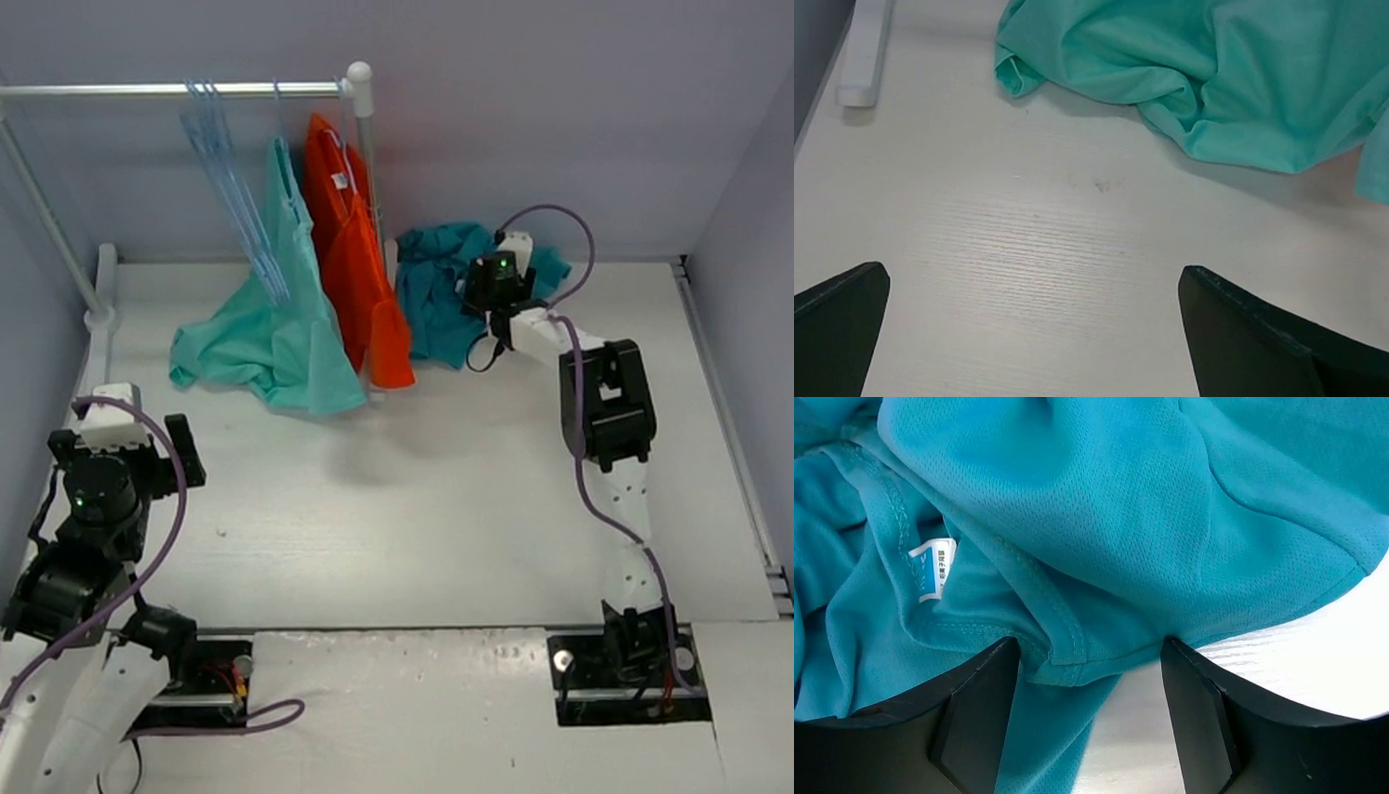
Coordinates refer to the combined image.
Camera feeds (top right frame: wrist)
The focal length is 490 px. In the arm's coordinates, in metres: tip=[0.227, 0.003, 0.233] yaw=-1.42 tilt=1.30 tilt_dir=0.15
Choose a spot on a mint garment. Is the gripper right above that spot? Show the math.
Mint garment: pixel (1241, 36)
Spot straight below the gripper: (1041, 368)
Error right in the image ≈ 0.157 m
Error up in the image ≈ 0.243 m
Image right, in the arm's axes = (cos(yaw), sin(yaw)) = (cos(-1.42), sin(-1.42)) = (0.150, -0.989)
Image up, in the arm's axes = (-sin(yaw), cos(yaw)) = (0.989, 0.150)
Move = error right * image right + error up * image up = 0.157 * (0.150, -0.989) + 0.243 * (0.989, 0.150) = (0.264, -0.119) m
New position = tip + move = (0.227, 0.003) + (0.264, -0.119) = (0.491, -0.116) m
Distance to move = sqrt(0.264^2 + (-0.119)^2) = 0.290 m
Lined up (within 0.02 m)? 0.290 >= 0.02, so no
